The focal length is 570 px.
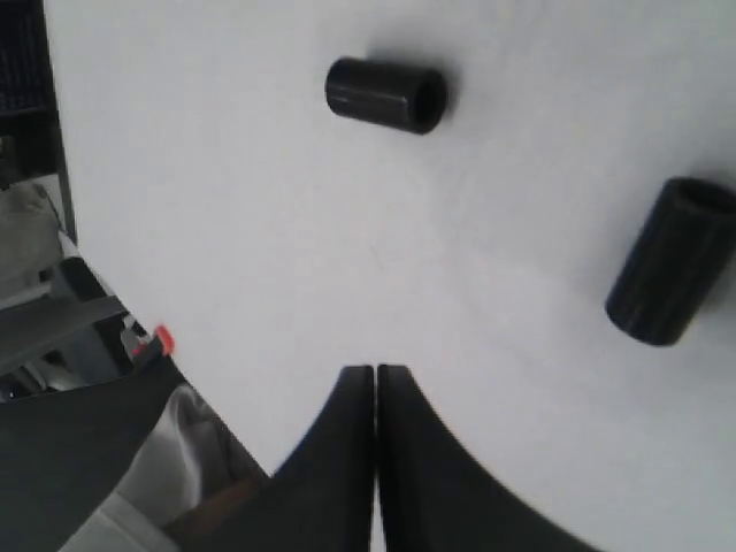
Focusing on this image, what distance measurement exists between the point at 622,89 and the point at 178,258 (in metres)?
0.270

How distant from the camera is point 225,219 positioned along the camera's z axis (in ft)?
0.935

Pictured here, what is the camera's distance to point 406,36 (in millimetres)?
172

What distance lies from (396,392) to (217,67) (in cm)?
19.1

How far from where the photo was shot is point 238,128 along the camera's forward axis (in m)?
0.250

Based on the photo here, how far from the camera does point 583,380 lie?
172mm

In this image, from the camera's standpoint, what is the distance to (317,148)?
219mm

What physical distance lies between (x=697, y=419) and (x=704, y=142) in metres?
0.073

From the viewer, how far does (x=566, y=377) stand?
6.91 inches

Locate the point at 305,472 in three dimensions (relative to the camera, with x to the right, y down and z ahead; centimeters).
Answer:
(-0.9, 3.0, 7.7)

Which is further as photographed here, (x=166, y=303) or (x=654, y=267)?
(x=166, y=303)

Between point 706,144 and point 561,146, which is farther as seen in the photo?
point 561,146

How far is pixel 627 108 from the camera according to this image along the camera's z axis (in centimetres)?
13.6

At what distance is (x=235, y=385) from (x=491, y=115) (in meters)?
0.248

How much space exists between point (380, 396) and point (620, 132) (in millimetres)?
89

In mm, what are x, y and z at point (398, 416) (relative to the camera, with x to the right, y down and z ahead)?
(5, 27, 92)

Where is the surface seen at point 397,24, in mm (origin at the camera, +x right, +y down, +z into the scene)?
(9, -69, 173)

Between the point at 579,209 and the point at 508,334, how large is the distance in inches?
1.99

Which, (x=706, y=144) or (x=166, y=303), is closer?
(x=706, y=144)

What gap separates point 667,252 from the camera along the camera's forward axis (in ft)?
0.414

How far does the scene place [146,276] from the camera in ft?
1.252

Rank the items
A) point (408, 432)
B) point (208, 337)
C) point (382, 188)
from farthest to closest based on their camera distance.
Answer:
point (208, 337) → point (382, 188) → point (408, 432)

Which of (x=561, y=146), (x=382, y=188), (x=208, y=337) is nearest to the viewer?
(x=561, y=146)
